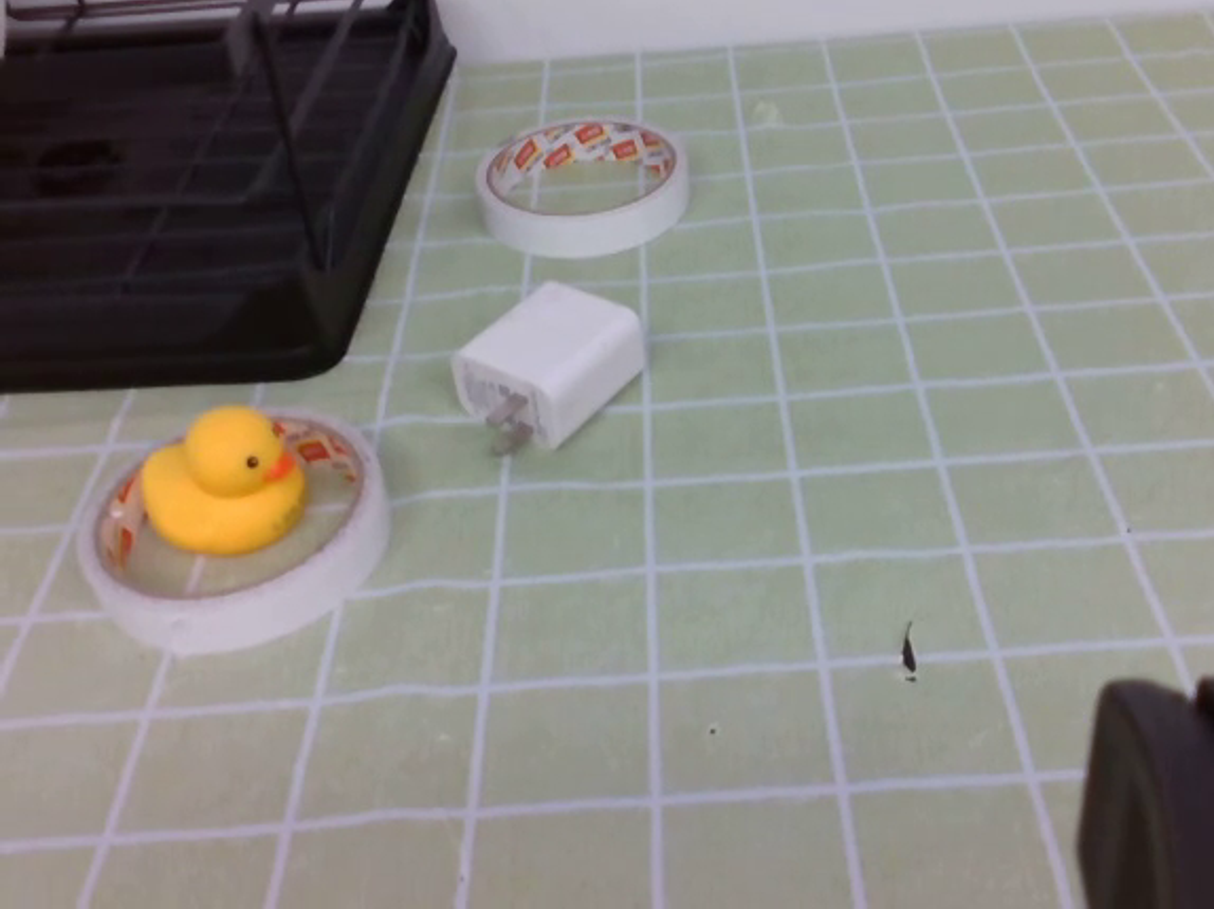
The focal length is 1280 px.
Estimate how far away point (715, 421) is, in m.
0.416
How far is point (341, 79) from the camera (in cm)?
57.6
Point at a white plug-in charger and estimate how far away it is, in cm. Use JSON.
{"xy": [546, 366], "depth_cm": 40.3}
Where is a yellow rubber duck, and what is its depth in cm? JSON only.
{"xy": [218, 485], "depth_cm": 36.8}
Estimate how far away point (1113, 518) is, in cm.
37.2
